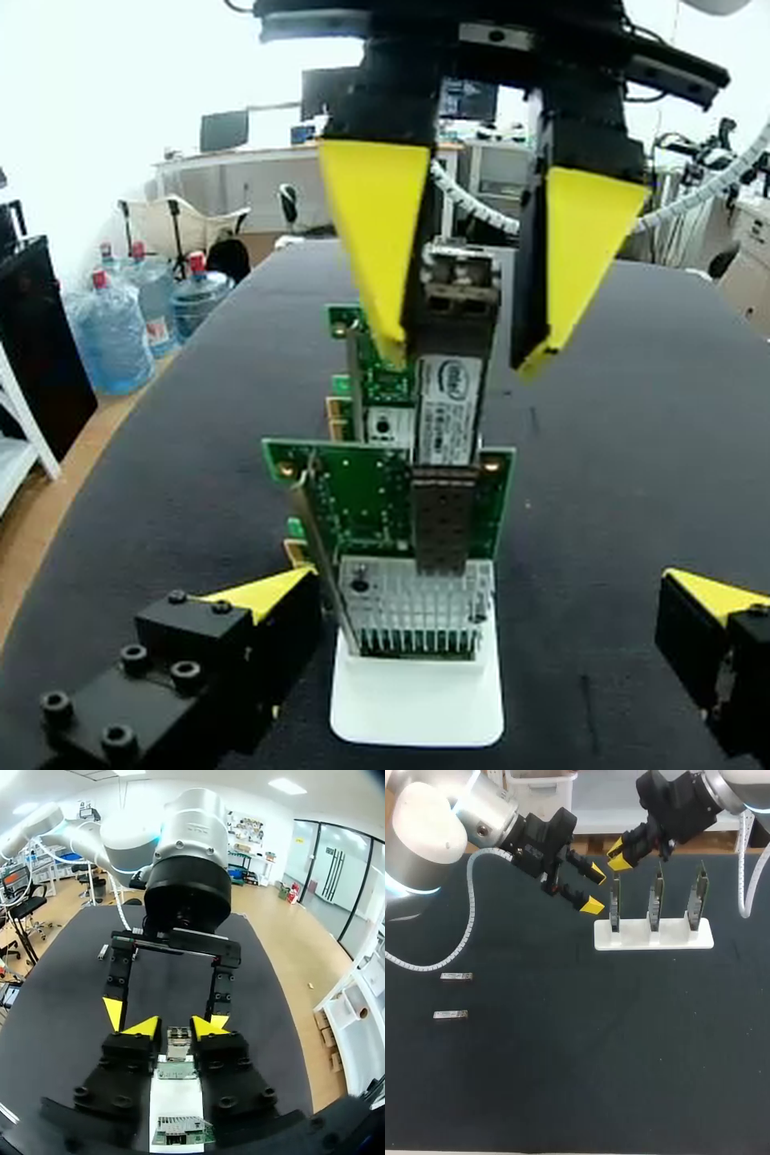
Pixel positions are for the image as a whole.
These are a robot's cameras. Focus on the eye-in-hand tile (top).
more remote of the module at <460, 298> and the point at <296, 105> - The point at <296, 105>
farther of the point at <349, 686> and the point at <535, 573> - The point at <535, 573>
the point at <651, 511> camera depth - 0.27 m
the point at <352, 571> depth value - 0.14 m
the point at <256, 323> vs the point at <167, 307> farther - The point at <167, 307>
